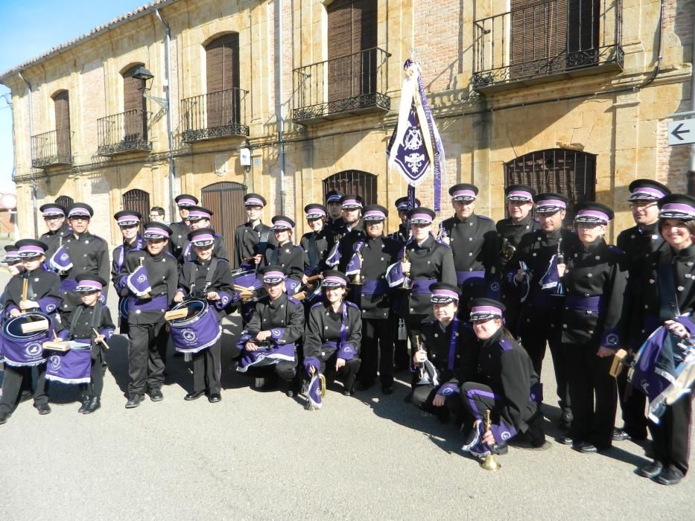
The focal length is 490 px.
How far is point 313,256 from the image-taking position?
6.81 meters

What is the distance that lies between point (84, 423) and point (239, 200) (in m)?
10.4

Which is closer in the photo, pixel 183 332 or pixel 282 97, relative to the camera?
pixel 183 332

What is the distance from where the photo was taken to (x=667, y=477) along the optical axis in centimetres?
350

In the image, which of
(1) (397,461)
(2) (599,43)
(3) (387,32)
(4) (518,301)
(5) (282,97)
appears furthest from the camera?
(5) (282,97)

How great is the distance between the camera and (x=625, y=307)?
150 inches

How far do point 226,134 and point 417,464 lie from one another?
11915 mm

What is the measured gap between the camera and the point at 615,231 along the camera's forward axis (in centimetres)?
846

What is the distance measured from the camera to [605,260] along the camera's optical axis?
3.85m

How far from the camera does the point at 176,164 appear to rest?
15883 mm

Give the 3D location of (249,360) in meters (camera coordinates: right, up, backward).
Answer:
(-1.06, -1.08, -5.34)

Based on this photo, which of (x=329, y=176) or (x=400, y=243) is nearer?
(x=400, y=243)

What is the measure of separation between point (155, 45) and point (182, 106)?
2544mm

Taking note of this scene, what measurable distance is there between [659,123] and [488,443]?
6816 millimetres

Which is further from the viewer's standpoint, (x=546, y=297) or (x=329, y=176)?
(x=329, y=176)

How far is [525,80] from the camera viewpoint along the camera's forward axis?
856 cm

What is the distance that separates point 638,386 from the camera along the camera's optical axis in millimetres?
3557

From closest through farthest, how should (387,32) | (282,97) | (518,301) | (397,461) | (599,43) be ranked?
(397,461)
(518,301)
(599,43)
(387,32)
(282,97)

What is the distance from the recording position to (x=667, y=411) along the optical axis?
348cm

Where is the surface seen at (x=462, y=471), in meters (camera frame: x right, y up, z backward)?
(0.86, -1.59, -3.72)

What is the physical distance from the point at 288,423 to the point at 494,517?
6.95ft

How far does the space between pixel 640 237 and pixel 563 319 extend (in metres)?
1.03

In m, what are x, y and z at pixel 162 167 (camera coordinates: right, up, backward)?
(-6.12, 3.09, -16.28)
